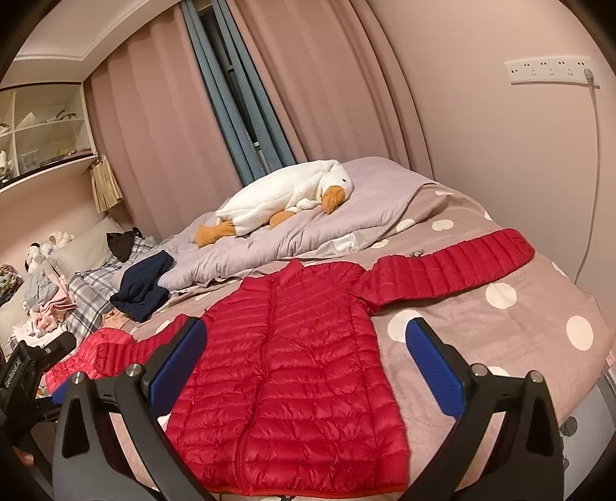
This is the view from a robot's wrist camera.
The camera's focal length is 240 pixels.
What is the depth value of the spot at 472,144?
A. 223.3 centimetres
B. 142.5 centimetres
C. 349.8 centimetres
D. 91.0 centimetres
D
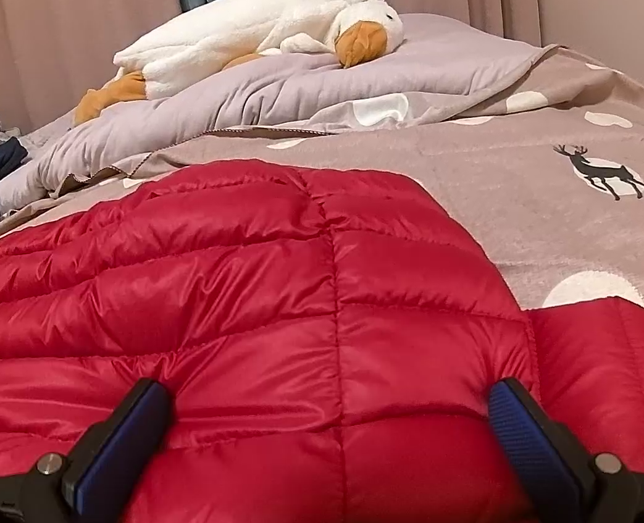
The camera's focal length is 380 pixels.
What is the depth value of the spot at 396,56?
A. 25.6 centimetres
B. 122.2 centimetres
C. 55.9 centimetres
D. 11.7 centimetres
C
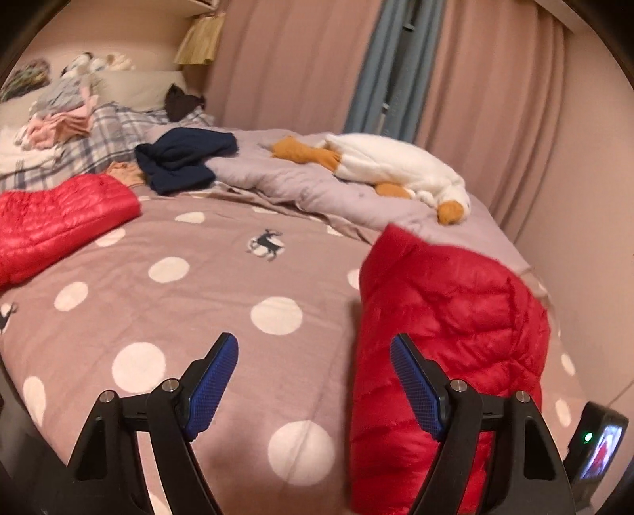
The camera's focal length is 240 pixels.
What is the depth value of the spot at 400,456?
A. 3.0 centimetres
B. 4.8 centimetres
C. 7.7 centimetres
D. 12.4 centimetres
D
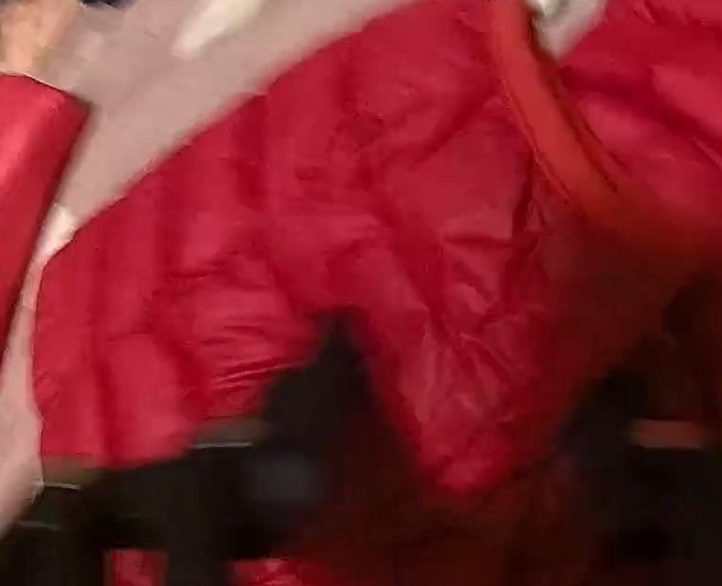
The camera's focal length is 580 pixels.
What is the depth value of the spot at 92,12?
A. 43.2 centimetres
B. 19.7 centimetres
A
